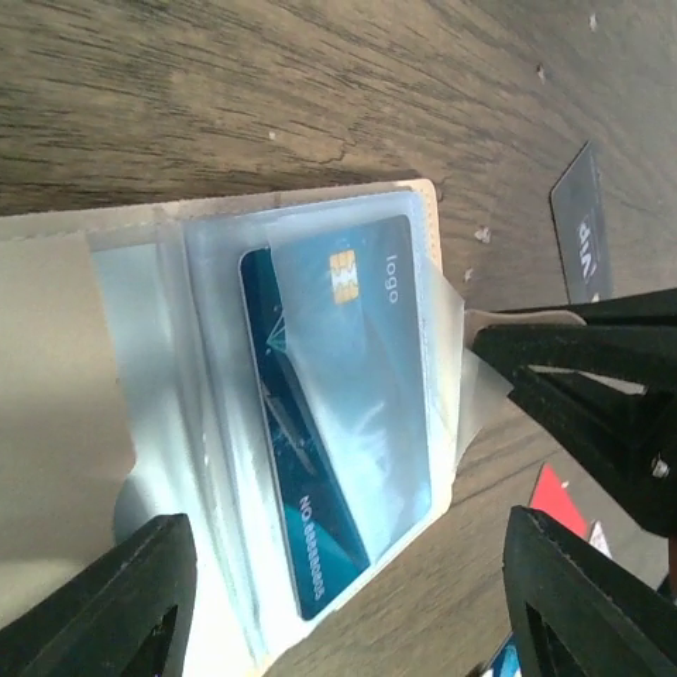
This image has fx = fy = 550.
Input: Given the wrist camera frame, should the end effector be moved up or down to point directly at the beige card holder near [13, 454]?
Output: up
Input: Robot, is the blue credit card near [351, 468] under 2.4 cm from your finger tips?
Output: no
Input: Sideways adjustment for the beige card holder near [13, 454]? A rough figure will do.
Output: left by 5 cm
